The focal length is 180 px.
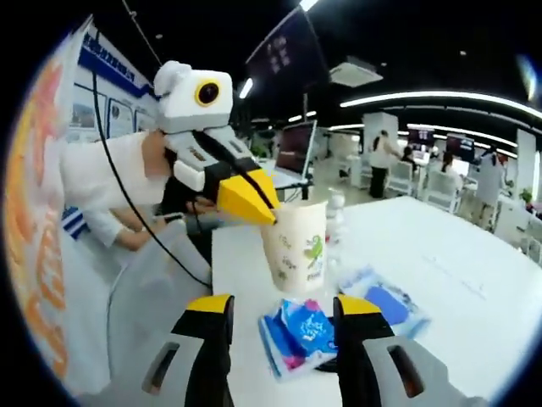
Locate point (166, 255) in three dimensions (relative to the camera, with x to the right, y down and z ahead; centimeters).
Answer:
(-23.3, 9.0, 30.6)

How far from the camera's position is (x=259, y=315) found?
0.294 meters

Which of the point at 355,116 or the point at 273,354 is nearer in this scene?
the point at 273,354

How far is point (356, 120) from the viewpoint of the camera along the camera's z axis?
442.5 centimetres

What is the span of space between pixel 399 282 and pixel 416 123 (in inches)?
211.65

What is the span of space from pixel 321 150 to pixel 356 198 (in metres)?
2.145

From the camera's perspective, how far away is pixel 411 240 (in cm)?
49.8

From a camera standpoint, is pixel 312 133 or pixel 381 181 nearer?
pixel 312 133

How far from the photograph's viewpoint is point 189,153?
134mm

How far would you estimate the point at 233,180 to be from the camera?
12.9cm

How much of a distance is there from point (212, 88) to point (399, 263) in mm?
537

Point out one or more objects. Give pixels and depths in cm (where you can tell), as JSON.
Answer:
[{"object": "counter", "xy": [440, 280]}, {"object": "small bottle", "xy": [336, 222], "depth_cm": 38.3}, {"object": "sleeve", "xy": [97, 191]}, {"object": "paper cup", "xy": [296, 246], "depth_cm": 13.6}]

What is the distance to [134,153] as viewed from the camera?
6.22 inches

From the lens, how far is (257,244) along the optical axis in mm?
541

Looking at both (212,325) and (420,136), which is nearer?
(212,325)

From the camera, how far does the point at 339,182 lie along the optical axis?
4.293 metres

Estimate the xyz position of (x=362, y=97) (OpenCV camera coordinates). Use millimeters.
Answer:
(2118, -2946, 3596)

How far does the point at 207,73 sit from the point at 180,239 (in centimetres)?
35.7
